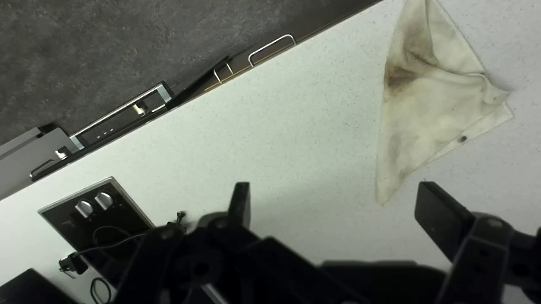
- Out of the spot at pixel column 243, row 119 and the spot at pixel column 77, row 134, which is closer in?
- the spot at pixel column 243, row 119
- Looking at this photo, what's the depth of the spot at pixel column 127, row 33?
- around 63.2 in
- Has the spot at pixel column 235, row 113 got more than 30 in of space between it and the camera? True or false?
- false
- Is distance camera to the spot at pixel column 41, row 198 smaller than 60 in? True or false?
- true
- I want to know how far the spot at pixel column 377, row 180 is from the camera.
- around 24.5 in
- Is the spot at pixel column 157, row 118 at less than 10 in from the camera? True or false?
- false
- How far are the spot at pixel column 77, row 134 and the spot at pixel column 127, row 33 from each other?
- around 27.9 in
